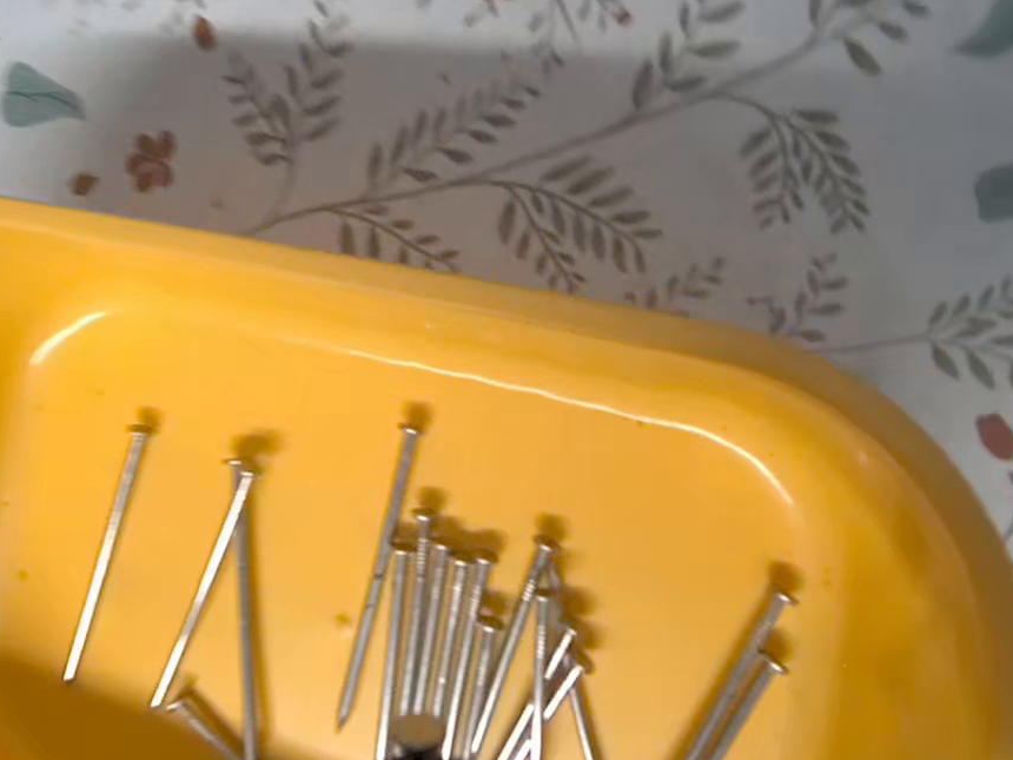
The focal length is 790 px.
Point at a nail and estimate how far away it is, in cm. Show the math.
Pixel: (137, 433)
Edge pixels: (70, 683), (141, 426)
Size in the image = √((141 - 70)² + (683 - 426)²) = 267 px
Actual size ≈ 7.3 cm
Depth = focal length × actual size / size in the image = 790 × 7.3 / 267 = 21.6 cm
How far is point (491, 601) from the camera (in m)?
0.196
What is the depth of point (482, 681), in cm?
19.4
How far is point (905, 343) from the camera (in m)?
0.176
